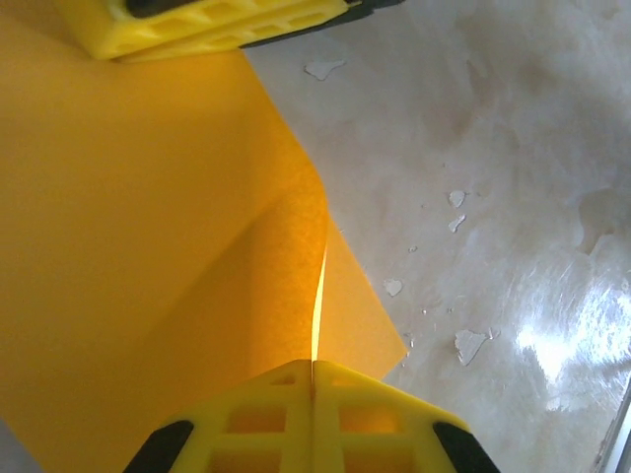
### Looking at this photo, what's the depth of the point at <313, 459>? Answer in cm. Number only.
5.5

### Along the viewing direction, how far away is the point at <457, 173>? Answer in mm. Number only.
156

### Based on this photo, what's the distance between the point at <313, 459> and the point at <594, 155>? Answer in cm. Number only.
22.6

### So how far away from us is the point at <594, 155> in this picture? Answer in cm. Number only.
20.4

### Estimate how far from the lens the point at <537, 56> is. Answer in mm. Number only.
189

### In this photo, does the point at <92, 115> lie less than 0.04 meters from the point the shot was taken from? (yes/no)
no

